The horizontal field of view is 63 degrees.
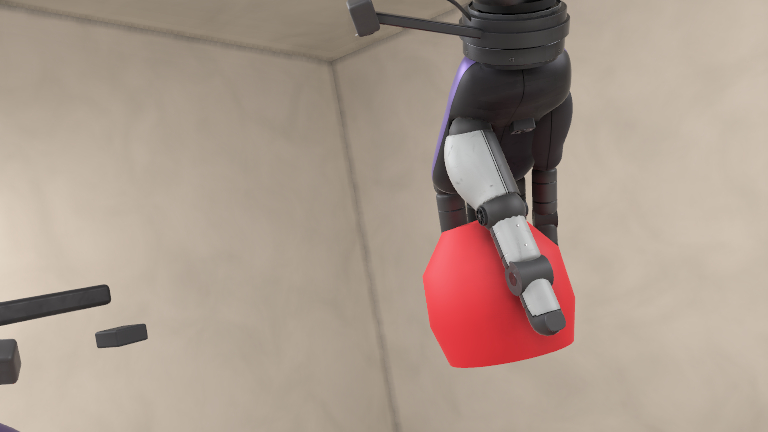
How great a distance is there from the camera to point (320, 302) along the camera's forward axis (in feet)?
12.419

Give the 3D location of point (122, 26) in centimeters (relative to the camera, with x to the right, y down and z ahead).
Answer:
(-126.5, -91.7, 303.6)

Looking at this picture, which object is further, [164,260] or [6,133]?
[164,260]

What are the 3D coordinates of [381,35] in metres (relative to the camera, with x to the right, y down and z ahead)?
(-0.015, -1.119, 3.893)

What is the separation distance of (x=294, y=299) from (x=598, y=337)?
168.1cm

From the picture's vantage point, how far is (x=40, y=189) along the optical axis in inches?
102.71

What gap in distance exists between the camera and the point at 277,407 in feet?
11.145

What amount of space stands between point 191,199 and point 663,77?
7.839 feet

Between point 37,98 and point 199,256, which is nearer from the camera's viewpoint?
point 37,98

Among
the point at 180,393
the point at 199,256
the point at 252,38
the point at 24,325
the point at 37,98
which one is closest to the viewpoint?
the point at 24,325

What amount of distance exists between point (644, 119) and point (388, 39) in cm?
164.8

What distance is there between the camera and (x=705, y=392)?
2.997 m

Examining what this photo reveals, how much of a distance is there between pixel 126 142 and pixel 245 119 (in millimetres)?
766

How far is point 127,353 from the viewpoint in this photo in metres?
2.787

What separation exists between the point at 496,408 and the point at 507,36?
3484 millimetres

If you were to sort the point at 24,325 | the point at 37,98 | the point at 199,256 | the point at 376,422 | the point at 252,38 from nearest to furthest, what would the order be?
the point at 24,325 < the point at 37,98 < the point at 199,256 < the point at 252,38 < the point at 376,422

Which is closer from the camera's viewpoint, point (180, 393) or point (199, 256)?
point (180, 393)

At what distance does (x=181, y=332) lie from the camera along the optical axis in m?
3.015

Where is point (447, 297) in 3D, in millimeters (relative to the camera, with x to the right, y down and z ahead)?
(57, 73, 559)

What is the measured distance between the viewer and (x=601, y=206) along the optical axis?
3.223 meters

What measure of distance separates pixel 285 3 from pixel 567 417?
264.2 cm

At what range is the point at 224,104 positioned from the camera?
345.4 centimetres

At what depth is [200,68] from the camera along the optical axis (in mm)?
3365
